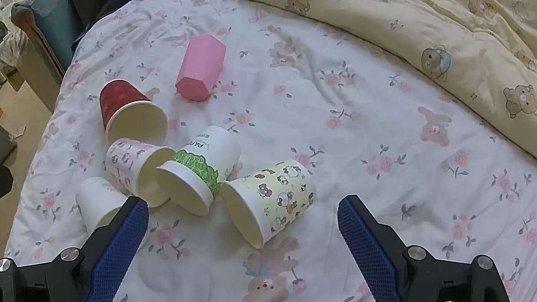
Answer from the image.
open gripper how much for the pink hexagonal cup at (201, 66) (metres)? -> ~0.058 metres
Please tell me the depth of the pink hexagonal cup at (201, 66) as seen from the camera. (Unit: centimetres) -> ~38.2 centimetres
